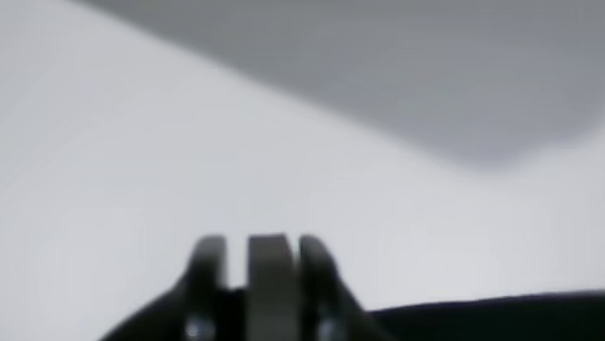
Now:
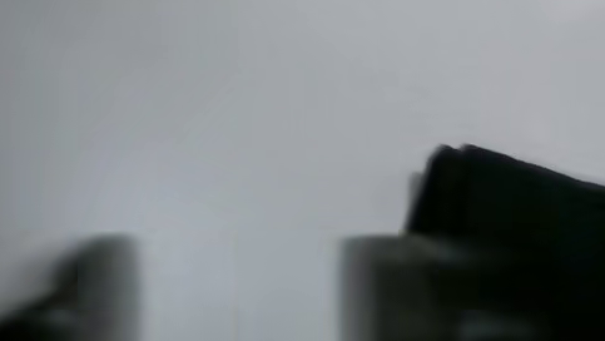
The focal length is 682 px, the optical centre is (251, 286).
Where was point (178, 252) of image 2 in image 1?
out of view
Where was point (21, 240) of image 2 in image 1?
out of view
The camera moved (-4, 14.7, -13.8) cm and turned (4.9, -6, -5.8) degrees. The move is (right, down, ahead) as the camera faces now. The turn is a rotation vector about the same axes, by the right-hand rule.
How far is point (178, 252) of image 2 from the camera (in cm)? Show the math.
Match in image 1: out of view, so can't triangulate
Estimated depth ≈ 27.2 cm
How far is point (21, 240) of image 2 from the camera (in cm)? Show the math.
Match in image 1: out of view, so can't triangulate
Estimated depth ≈ 28.1 cm
